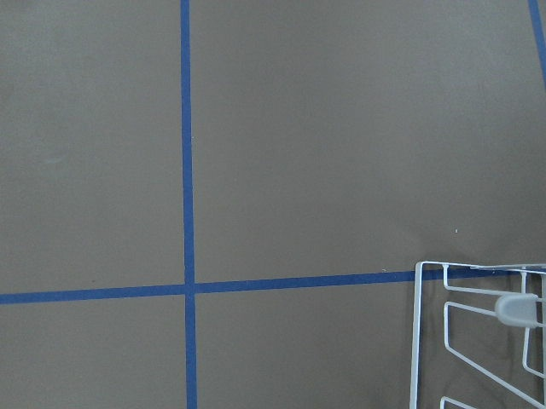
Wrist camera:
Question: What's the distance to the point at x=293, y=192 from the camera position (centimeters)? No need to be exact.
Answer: approximately 42 centimeters

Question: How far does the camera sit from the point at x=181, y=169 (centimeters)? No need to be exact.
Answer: approximately 42 centimeters

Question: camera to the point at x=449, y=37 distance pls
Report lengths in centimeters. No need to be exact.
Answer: approximately 45 centimeters

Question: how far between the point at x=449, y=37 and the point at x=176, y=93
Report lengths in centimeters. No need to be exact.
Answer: approximately 31 centimeters

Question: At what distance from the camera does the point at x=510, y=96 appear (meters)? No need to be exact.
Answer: approximately 0.44 meters

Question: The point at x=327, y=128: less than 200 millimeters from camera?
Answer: no

